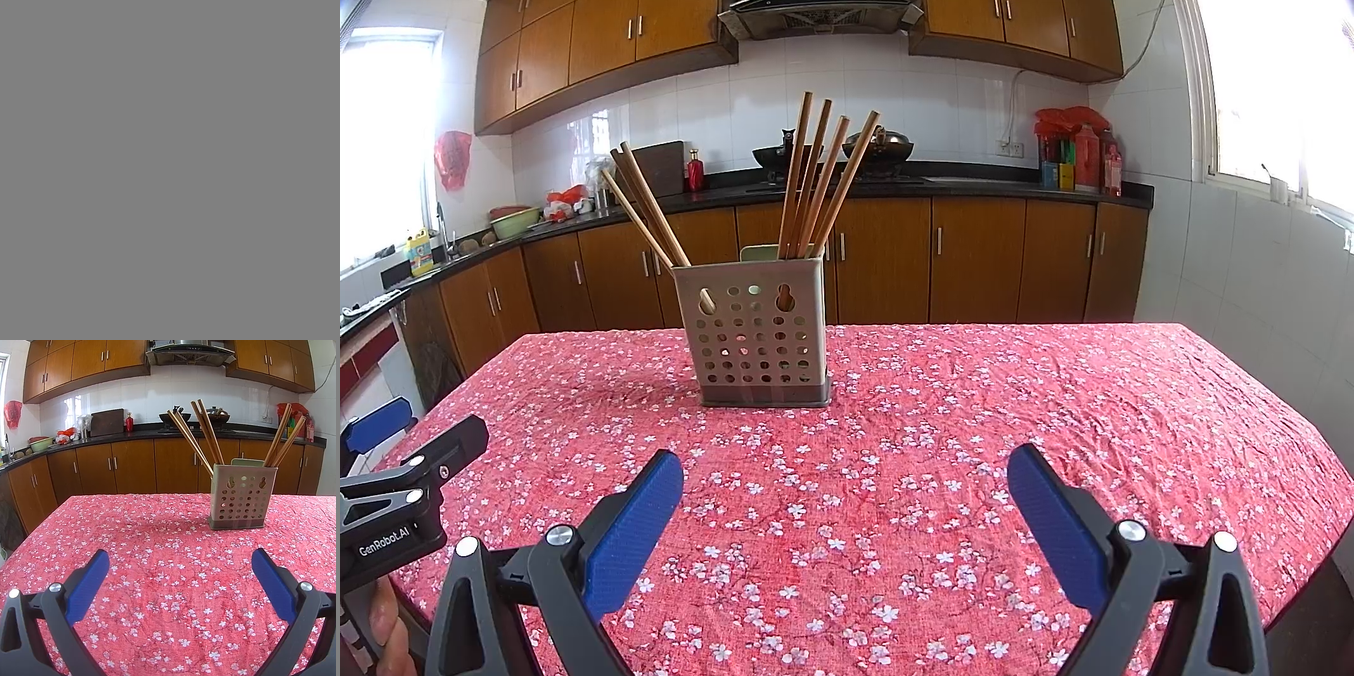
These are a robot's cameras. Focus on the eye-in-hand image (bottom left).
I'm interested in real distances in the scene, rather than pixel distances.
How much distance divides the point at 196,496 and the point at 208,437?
0.260 meters

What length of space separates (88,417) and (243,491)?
80.76 inches

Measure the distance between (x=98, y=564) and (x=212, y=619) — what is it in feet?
0.563

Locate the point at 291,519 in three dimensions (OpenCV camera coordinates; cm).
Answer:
(32.6, 3.4, 37.3)

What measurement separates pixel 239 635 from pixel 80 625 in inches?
8.14

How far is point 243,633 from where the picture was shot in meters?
0.157

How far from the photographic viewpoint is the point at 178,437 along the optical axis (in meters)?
1.376

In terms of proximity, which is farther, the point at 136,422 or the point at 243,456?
the point at 136,422

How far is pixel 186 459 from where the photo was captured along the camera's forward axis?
146.0cm

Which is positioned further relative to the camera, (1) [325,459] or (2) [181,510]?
(1) [325,459]

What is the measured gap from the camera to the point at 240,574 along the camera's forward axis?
0.812ft

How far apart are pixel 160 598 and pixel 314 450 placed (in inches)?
83.11

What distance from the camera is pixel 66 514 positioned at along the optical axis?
450mm

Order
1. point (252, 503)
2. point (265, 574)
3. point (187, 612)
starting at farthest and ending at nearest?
point (252, 503)
point (187, 612)
point (265, 574)

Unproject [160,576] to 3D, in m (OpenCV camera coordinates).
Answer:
(-0.013, 0.109, 0.261)

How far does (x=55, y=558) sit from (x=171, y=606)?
0.812 feet

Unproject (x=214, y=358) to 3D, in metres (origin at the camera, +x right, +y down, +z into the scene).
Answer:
(0.445, -1.549, 1.235)

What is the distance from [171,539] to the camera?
1.139ft

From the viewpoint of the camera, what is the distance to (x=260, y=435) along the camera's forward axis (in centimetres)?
144.4

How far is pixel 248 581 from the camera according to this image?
23.2cm

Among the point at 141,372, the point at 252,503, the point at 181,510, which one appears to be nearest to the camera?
the point at 252,503

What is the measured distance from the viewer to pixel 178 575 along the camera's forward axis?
0.260 m

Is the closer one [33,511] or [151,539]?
[151,539]
